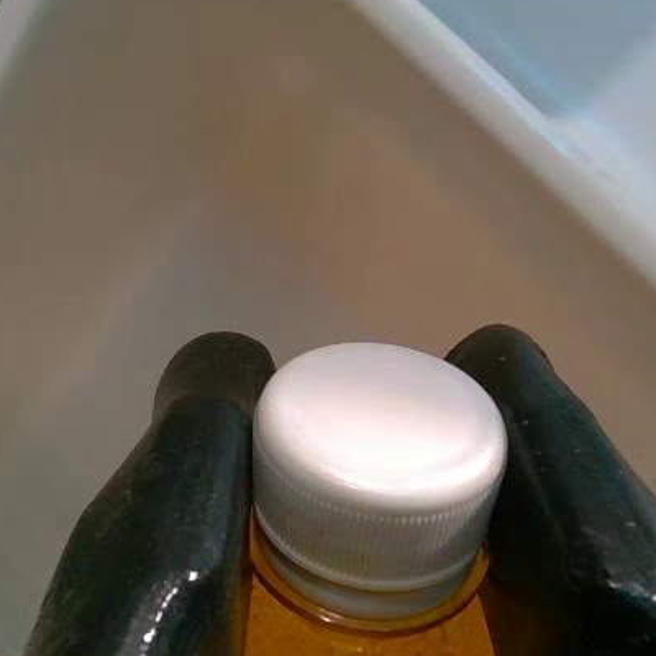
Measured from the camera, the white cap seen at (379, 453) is 6.5 cm away.
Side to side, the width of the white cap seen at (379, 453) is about 2.5 cm.
